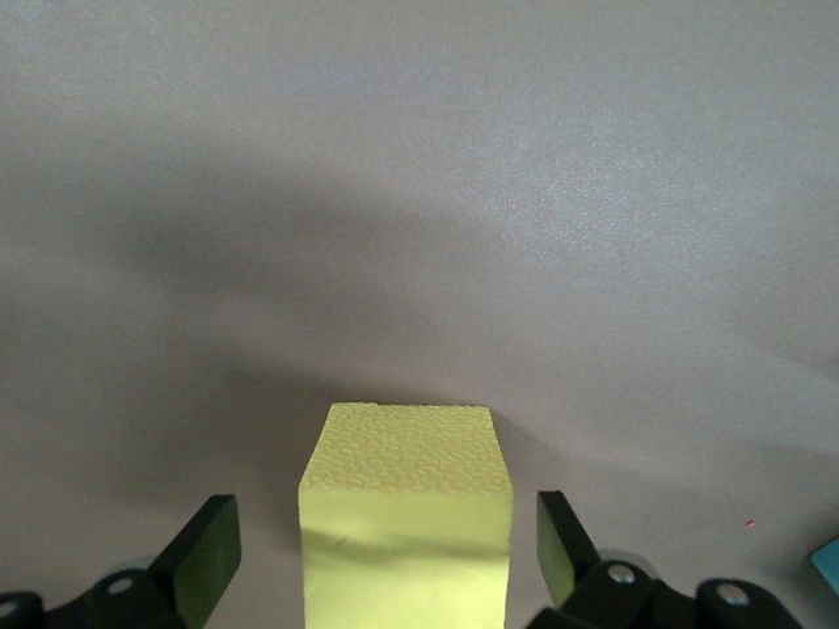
How far is it from the fingertips to the yellow block seen at (407, 490)? Answer: around 0.029 m
